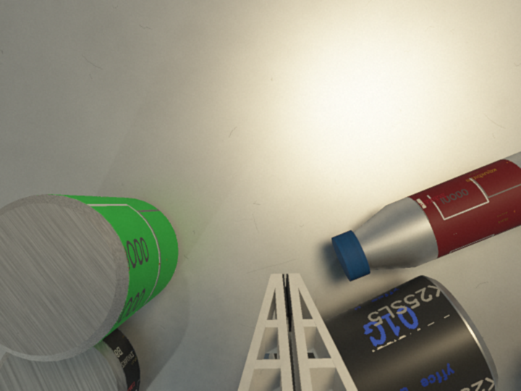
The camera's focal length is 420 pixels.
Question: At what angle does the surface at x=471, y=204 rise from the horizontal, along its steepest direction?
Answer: approximately 15°

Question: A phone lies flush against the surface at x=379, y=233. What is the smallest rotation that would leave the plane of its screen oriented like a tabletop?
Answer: approximately 35°

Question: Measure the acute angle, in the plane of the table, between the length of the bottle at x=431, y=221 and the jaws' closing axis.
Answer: approximately 21°

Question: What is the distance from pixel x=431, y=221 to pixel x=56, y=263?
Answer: approximately 20 cm

